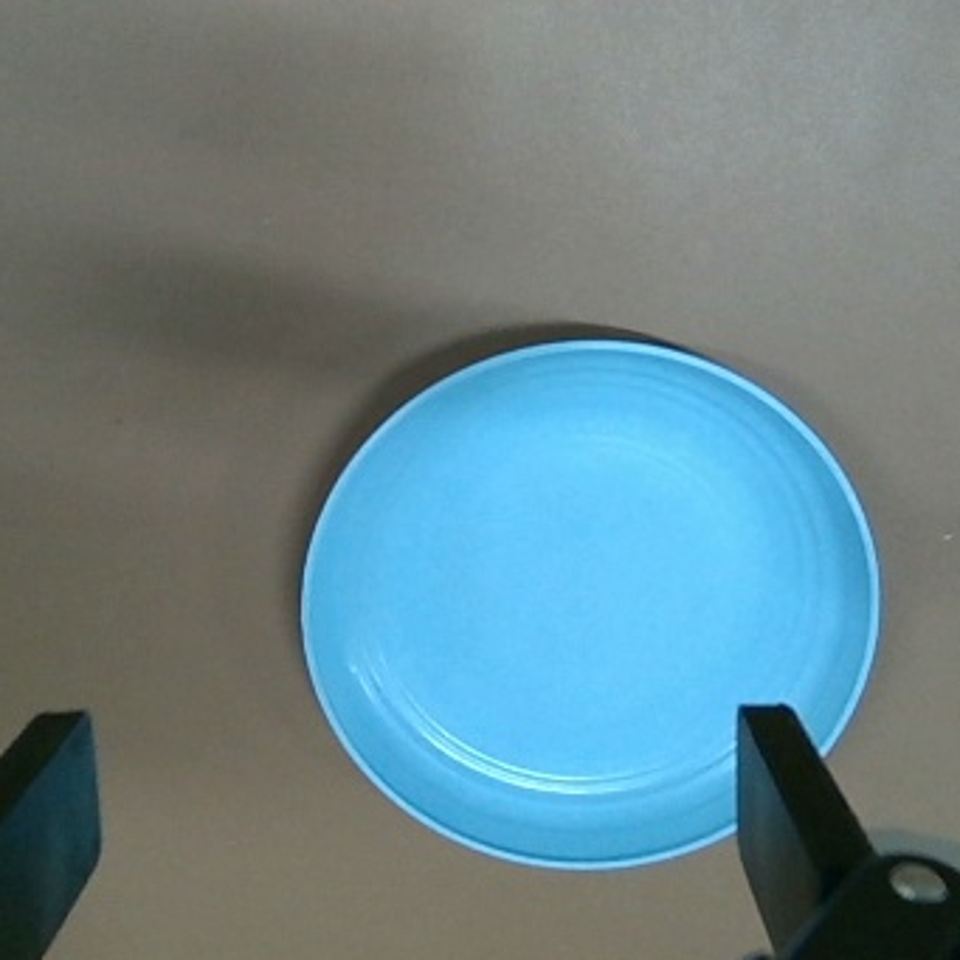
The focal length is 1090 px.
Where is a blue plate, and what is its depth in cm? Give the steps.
Pixel: (592, 547)
Edges: (305, 603), (876, 603)
Size in pixels = 876 - 305 = 571 px
Physical size: about 19.5 cm
Depth = focal length * physical size / size in pixels = 1090 * 19.5 / 571 = 37.2 cm
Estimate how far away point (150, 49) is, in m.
0.356
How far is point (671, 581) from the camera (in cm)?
39.1
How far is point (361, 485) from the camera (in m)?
0.368
